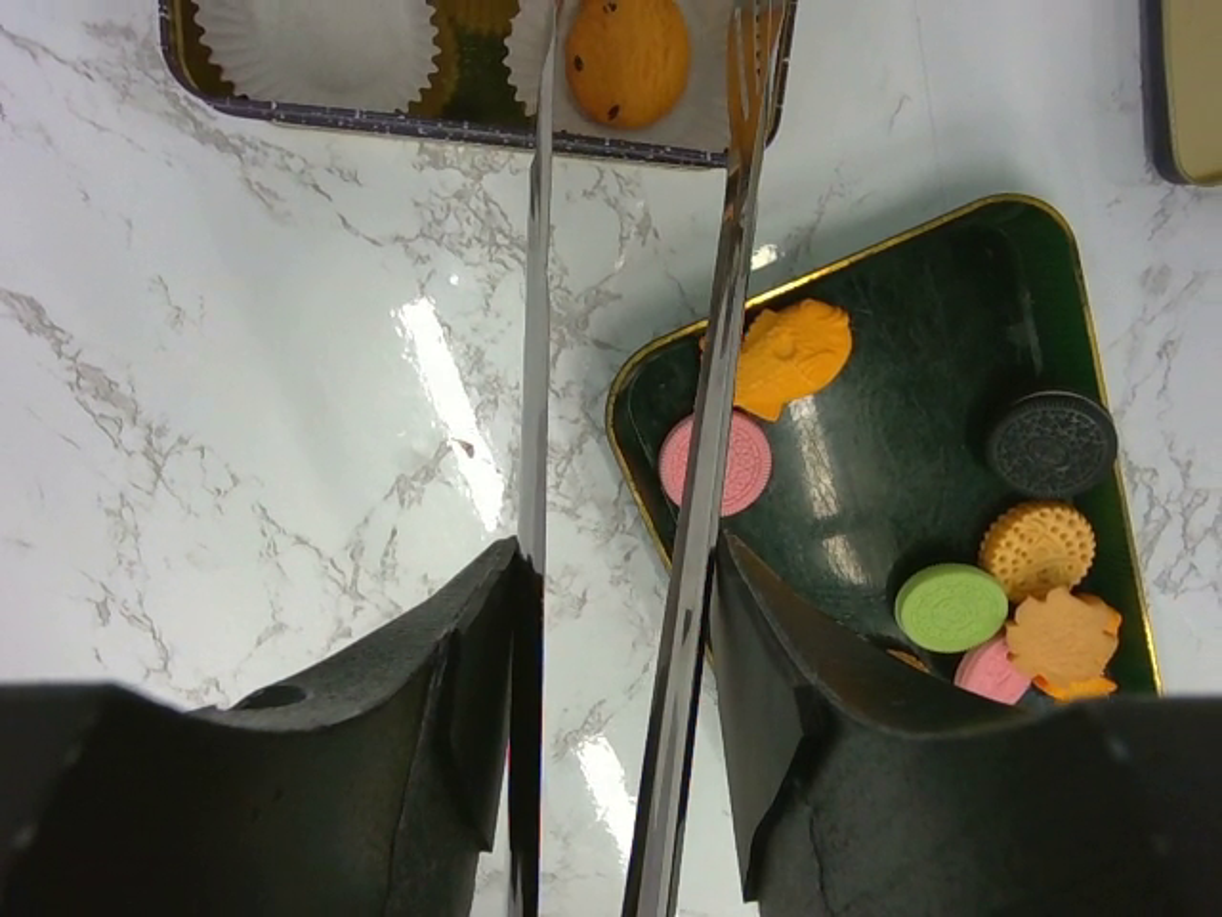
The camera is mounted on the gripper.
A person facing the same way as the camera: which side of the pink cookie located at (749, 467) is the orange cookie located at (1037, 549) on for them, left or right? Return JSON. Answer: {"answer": "right"}
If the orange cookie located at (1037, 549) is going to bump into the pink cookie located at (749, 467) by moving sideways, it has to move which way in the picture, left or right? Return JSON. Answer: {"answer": "left"}
